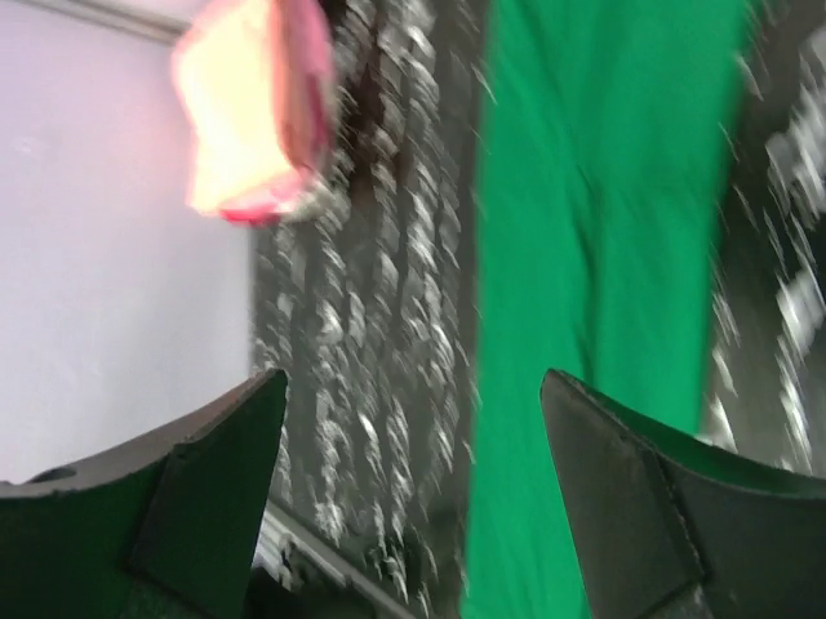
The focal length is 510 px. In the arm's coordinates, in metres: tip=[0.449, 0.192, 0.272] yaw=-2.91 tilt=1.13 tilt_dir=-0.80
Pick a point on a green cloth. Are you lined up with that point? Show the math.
Green cloth: at (603, 167)
Spot straight below the gripper: (712, 347)
Gap right in the image ≈ -0.065 m
Gap up in the image ≈ 0.127 m
Image right, in the arm's axes = (cos(yaw), sin(yaw)) = (cos(-2.91), sin(-2.91)) = (-0.973, -0.230)
Image up, in the arm's axes = (-sin(yaw), cos(yaw)) = (0.230, -0.973)
Move = gap right × image right + gap up × image up = -0.065 × (-0.973, -0.230) + 0.127 × (0.230, -0.973) = (0.092, -0.109) m
New position = tip + move = (0.449, 0.192) + (0.092, -0.109) = (0.541, 0.083) m
Distance to move = √(0.092² + (-0.109)²) = 0.143 m
Lined up (within 0.02 m)? 0.143 ≥ 0.02, so no
